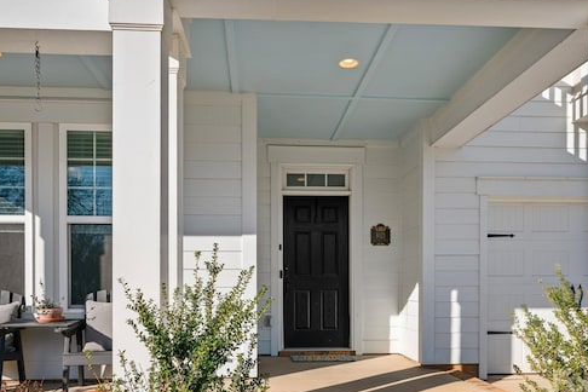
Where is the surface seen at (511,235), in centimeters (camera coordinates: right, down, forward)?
(231, 42, 647)

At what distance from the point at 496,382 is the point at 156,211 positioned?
4719 mm

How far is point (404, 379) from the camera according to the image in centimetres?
560

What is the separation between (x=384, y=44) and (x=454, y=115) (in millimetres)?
1579

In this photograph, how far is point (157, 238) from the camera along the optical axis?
8.81 ft

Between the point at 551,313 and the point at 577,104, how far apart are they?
2.25 metres

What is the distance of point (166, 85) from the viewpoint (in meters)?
2.84

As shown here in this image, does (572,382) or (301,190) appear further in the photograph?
(301,190)

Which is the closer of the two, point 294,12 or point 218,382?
point 218,382

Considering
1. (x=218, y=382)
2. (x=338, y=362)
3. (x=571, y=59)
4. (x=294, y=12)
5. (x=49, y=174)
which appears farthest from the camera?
(x=338, y=362)

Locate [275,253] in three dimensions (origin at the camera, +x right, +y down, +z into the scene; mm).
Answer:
(-218, 666, 7061)

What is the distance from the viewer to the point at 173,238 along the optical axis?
3.34 meters

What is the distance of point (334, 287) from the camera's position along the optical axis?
24.1 feet

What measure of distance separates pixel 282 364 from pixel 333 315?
120 cm

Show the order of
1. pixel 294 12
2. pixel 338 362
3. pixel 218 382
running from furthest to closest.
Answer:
1. pixel 338 362
2. pixel 294 12
3. pixel 218 382

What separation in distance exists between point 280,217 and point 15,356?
3242 millimetres

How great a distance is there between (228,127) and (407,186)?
7.91 ft

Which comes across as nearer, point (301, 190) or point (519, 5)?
point (519, 5)

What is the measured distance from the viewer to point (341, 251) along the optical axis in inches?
290

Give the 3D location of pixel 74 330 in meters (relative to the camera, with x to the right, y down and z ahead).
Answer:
(-1.72, 1.06, 4.77)

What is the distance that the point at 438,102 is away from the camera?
5.57 metres

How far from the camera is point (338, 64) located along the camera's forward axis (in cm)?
451

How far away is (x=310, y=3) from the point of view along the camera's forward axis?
2.94 meters
